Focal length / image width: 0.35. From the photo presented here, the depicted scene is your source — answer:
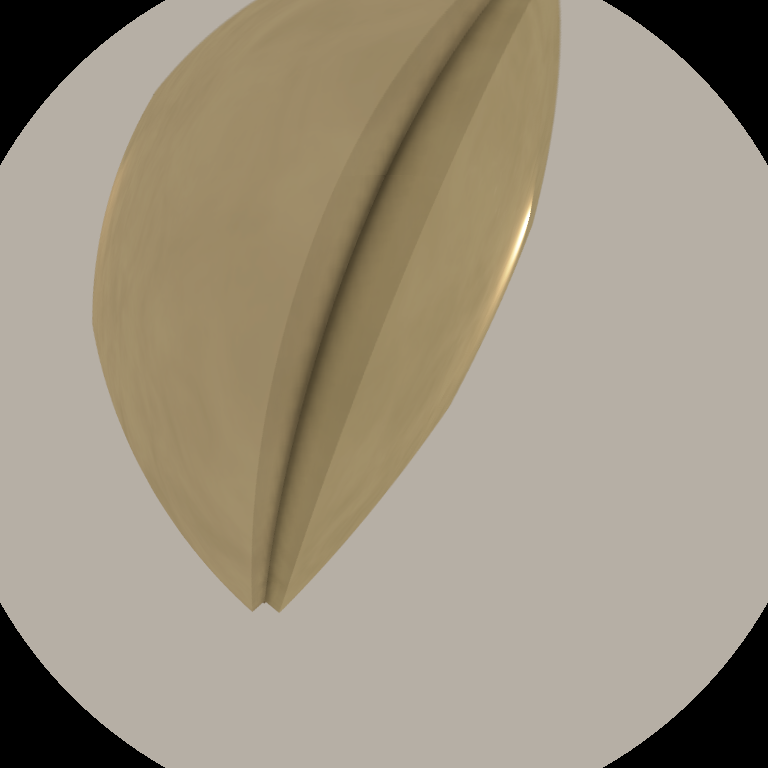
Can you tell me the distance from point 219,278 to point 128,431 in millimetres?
1355

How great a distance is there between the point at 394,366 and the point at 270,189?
33.7 cm

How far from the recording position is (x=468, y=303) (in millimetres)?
816

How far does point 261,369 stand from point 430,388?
0.733 meters

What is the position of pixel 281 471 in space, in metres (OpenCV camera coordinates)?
(-0.187, 0.160, 0.444)

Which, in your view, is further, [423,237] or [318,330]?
[318,330]

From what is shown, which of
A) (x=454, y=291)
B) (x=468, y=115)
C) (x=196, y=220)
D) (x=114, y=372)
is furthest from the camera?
(x=114, y=372)

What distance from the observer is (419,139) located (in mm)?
245

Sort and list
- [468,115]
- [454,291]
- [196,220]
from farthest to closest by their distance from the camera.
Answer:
[454,291], [196,220], [468,115]

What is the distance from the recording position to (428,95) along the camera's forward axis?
216 millimetres

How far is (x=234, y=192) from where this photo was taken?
0.291m

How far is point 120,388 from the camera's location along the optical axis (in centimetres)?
87.9

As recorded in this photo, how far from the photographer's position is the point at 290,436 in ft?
1.369

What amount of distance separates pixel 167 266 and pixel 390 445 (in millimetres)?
796

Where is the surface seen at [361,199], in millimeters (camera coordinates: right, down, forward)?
(-28, -226, 272)

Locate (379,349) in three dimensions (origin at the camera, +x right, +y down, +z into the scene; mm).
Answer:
(-6, -46, 352)

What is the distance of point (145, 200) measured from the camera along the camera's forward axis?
0.497 metres

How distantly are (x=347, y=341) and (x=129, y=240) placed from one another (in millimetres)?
1120

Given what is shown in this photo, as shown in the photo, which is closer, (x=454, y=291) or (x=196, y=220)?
(x=196, y=220)

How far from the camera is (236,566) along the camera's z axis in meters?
0.569

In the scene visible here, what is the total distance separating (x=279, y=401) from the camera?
1.137ft

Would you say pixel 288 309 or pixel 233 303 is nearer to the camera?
pixel 288 309

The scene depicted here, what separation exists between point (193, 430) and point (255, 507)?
0.216 meters
